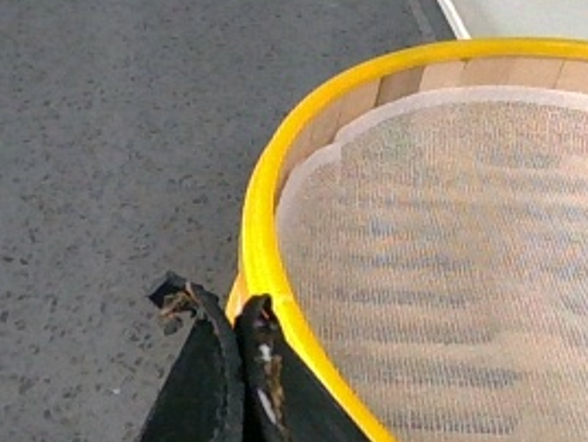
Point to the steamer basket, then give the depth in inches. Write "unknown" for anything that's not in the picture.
x=315, y=112, 10.3 inches
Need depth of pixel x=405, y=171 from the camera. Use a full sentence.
Pixel x=405, y=171 appears at a camera distance of 11.7 inches.
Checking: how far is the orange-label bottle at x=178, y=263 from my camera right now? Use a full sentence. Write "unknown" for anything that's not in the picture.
unknown
